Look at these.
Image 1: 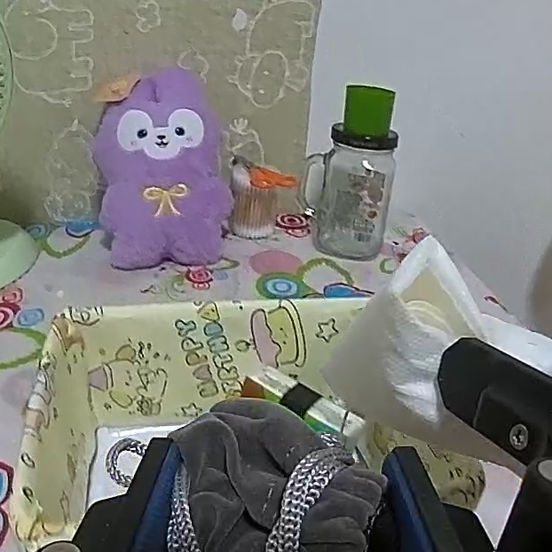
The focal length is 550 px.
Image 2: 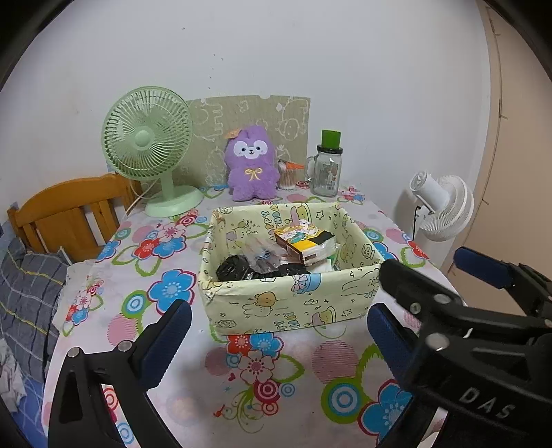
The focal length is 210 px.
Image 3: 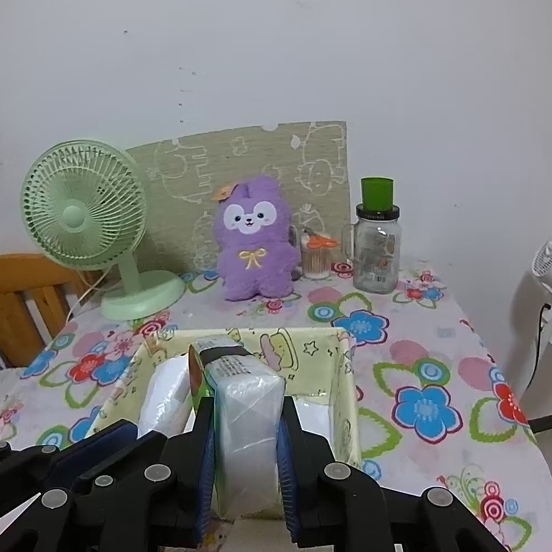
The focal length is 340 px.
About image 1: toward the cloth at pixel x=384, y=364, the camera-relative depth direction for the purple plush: closer
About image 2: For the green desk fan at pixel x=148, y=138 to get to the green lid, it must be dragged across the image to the right.
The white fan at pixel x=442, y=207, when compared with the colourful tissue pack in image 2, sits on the right.
